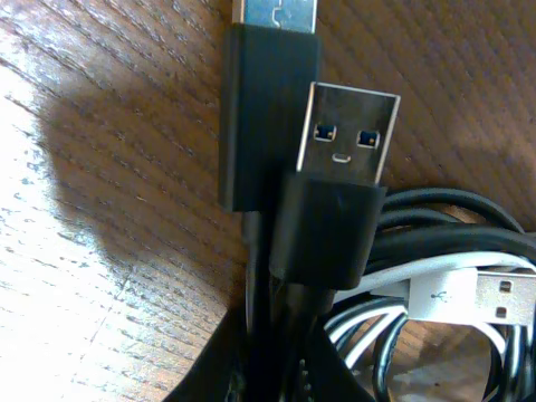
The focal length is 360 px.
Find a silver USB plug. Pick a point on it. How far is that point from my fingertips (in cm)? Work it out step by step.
Where the fingertips would meet: pixel (267, 330), depth ≈ 9.5 cm
Silver USB plug: pixel (351, 115), depth ≈ 5.5 cm
Ahead = object depth - fingertip depth = 5.5 - 9.5 = -4.0 cm
Right of the fingertips ≈ 1.3 cm
Down from the fingertips ≈ -4.7 cm
Distance = √(ahead² + right² + down²) = √((-4.0)² + 1.3² + (-4.7)²) = 6.3 cm
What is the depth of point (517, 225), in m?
0.098
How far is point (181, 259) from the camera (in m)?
0.082
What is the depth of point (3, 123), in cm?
6.0
